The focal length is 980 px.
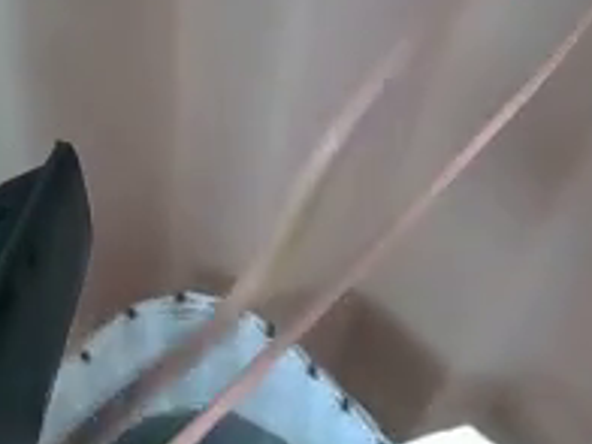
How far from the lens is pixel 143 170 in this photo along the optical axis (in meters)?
0.742

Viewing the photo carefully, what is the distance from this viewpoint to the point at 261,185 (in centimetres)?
73.5

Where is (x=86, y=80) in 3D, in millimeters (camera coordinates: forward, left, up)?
(656, 136, 92)

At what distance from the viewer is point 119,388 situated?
0.718 meters

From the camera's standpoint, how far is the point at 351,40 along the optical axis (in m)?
0.584

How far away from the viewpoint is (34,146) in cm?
72.9

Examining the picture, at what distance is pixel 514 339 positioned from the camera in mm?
867

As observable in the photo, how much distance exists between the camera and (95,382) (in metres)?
0.692

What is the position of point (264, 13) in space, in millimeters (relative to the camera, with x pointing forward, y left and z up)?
(570, 17, 119)

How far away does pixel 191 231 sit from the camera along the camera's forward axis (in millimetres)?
799

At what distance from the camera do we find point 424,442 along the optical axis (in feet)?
3.559

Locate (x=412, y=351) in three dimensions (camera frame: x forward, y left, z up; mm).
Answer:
(930, -112, -124)
